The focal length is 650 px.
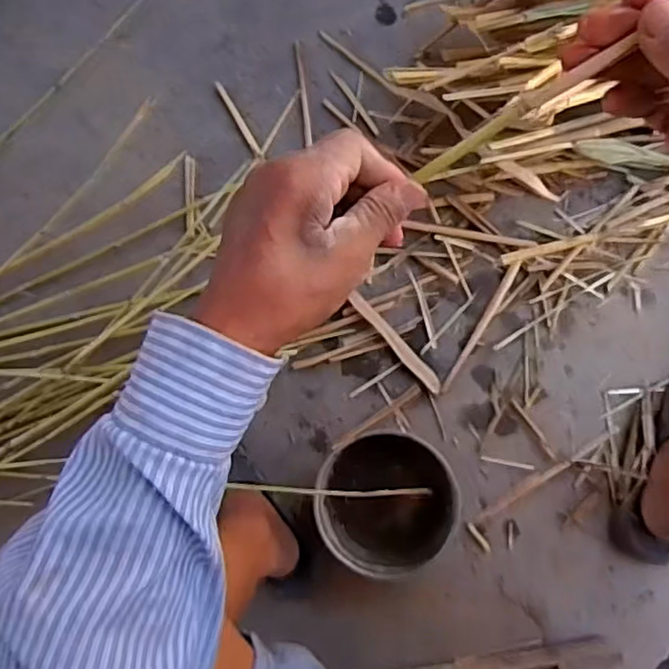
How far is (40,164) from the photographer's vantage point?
0.903 m

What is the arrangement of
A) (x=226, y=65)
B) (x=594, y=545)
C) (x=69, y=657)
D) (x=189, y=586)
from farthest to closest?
(x=226, y=65), (x=594, y=545), (x=189, y=586), (x=69, y=657)

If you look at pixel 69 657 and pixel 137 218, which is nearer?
pixel 69 657

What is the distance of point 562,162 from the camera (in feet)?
2.494

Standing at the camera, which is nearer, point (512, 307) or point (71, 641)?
point (71, 641)

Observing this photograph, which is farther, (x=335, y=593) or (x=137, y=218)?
(x=137, y=218)

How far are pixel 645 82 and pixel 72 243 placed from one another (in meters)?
0.729

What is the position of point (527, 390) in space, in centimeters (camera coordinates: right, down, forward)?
(23.5, 6.8, 79.1)

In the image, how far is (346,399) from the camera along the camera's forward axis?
32.39 inches

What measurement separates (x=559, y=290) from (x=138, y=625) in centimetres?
64.4

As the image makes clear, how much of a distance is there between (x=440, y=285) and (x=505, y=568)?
35.0 cm

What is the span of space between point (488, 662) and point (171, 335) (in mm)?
654

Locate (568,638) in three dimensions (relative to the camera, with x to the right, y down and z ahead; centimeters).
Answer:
(27.5, 35.8, 76.6)

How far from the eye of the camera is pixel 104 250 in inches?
34.09

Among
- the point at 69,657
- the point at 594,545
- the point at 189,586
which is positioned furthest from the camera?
the point at 594,545

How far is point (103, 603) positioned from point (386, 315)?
573mm

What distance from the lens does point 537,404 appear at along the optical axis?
0.790 meters

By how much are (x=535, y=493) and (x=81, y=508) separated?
2.027 ft

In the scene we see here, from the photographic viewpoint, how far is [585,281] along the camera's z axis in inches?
31.14

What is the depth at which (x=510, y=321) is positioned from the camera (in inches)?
31.45

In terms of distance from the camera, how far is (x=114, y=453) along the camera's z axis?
0.955 ft

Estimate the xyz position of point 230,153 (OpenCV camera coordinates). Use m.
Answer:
(-0.137, -0.240, 0.856)

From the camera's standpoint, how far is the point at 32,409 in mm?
789
